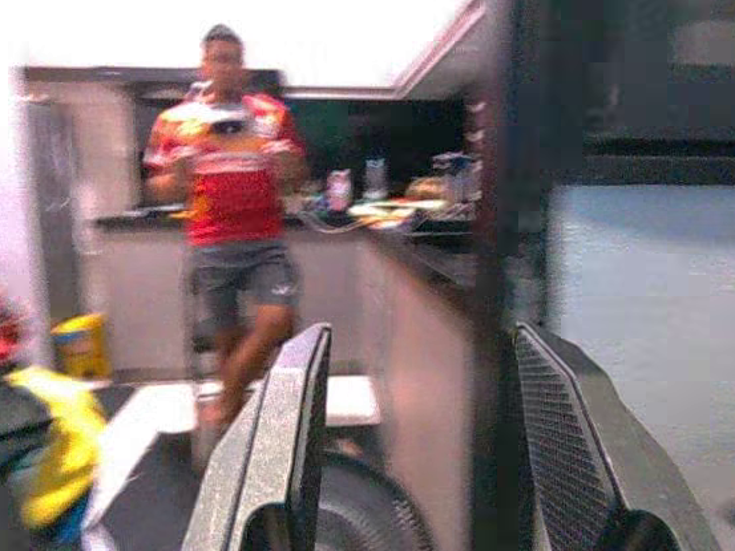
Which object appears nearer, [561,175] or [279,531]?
[279,531]

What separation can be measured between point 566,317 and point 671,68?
0.22 meters

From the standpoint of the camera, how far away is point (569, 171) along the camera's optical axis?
1.454 feet

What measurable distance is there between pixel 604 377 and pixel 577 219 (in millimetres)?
389

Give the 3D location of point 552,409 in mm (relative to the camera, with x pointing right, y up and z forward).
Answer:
(31, -23, 91)

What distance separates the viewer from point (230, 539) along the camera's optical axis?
6.6cm

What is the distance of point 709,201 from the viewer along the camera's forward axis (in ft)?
1.50

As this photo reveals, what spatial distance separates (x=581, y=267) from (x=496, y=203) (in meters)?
0.09

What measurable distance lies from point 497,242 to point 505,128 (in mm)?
96

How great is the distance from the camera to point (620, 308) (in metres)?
0.46

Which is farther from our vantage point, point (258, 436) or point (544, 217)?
point (544, 217)

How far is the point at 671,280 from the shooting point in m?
0.46

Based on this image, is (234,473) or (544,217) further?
(544,217)

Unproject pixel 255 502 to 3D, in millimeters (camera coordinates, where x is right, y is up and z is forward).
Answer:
(-14, -29, 68)

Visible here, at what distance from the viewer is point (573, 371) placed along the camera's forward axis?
8.8 cm

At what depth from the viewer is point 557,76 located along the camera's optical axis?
43.3 cm

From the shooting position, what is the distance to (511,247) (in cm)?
45.9

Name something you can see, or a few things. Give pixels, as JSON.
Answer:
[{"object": "red shirt", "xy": [225, 182]}]
